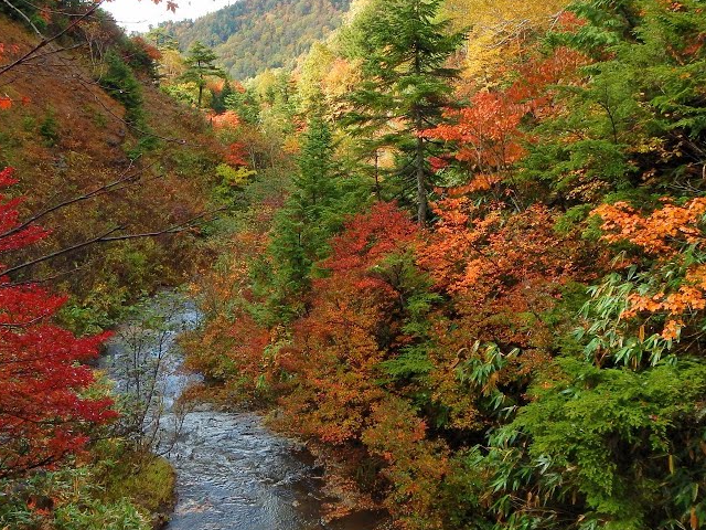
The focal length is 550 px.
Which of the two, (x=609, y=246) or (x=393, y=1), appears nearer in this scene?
(x=609, y=246)

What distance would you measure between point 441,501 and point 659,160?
5.26 m

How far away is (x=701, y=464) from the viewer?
17.3 feet

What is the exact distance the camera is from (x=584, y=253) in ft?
25.4

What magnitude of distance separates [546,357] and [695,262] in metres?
1.94

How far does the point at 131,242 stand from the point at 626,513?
1579 cm

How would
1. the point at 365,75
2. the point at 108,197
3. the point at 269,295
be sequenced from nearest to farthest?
the point at 365,75, the point at 269,295, the point at 108,197

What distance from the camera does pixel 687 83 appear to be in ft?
21.9

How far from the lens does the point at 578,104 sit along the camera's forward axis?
8.01 meters

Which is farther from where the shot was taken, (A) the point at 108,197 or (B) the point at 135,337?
(A) the point at 108,197

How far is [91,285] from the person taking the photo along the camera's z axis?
15.2 m

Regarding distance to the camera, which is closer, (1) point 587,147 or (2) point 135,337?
(1) point 587,147

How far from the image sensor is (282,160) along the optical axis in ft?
85.4

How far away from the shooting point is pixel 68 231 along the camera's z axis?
15.4 meters

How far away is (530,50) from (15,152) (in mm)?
15201

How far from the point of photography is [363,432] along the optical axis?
909cm

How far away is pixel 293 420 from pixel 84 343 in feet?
23.1

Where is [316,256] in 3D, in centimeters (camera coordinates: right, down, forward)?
(-87, -19, 1214)

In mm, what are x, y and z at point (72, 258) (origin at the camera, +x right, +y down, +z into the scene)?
(-7996, -172, 14646)

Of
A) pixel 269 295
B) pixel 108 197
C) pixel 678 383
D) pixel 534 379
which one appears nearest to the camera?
pixel 678 383

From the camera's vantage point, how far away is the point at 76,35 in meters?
3.46

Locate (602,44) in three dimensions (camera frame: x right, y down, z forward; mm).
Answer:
(3526, -3173, 8275)

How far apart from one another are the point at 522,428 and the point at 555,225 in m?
2.73
